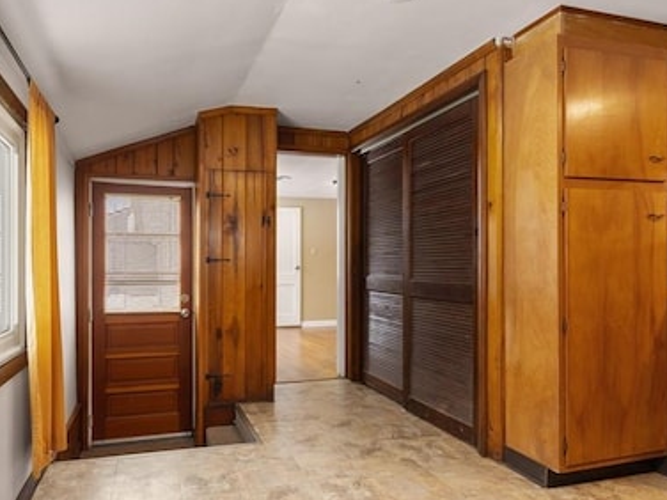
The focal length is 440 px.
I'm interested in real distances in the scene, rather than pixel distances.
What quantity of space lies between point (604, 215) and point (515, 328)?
69cm

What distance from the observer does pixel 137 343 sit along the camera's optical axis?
3.63 m

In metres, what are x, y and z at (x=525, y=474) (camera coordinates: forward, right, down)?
(2.36, 0.97, 1.17)

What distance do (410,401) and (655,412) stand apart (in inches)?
55.2

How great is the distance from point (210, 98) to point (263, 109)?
0.49 meters

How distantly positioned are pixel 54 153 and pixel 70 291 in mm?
1331

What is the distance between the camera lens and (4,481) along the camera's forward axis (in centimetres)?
156

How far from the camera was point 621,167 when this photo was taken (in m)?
2.45

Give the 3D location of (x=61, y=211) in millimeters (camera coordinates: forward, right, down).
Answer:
(2954, -2018, -281)

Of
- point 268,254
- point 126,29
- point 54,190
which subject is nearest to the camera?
point 126,29

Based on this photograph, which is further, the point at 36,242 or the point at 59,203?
the point at 59,203

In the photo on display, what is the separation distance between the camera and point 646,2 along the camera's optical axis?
2.37 metres

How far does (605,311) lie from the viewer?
2.38 m

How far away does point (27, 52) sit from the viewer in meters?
1.83

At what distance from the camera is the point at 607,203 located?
7.92 ft

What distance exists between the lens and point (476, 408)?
2.69 m

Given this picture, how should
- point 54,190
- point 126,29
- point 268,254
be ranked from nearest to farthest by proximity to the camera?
point 126,29, point 54,190, point 268,254

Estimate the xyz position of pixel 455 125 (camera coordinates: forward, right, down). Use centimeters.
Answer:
(301, 73, -78)

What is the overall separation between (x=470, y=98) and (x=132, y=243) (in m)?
2.86

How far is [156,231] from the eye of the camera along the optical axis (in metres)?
3.75

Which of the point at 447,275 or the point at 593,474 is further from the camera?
the point at 447,275

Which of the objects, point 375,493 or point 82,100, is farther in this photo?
point 82,100

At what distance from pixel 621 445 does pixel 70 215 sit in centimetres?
388
